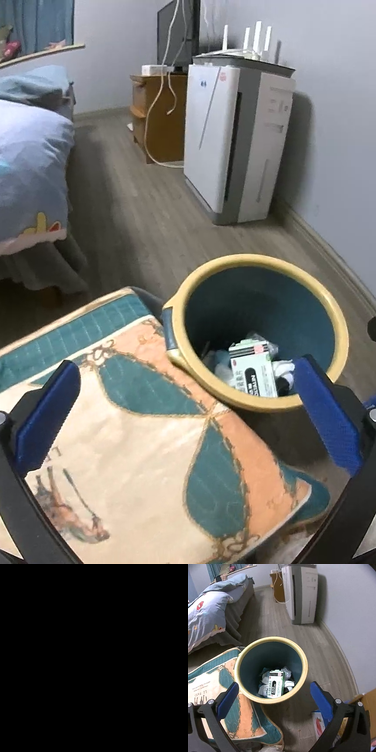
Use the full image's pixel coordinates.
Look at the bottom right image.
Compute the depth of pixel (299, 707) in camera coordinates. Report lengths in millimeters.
It's about 439 mm away.
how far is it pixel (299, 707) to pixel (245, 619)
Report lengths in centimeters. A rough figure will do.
About 109 cm.
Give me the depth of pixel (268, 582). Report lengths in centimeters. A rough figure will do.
Approximately 203 cm.
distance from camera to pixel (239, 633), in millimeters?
About 833 mm.
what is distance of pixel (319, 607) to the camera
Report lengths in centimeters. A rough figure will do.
Roughly 71 cm.
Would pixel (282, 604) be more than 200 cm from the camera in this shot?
No
